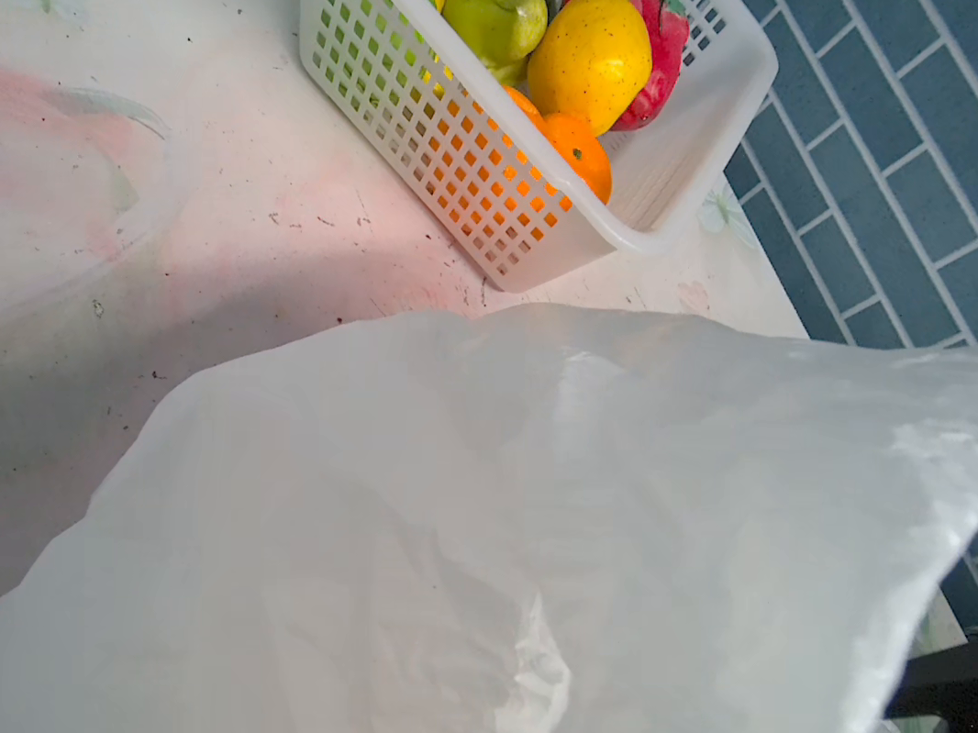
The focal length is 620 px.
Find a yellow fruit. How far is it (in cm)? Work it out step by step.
Location: (593, 55)
Endpoints: (548, 27), (635, 95)
Span in the image = sqrt((635 - 548)^2 + (95 - 27)^2) = 110 px
Actual span ≈ 6.6 cm
Distance from the camera = focal length * actual span / span in the image = 620 * 6.6 / 110 = 37.2 cm
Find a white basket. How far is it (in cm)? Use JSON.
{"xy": [384, 55], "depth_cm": 32.0}
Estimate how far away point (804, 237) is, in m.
0.632
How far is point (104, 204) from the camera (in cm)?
29.3
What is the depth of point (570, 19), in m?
0.374
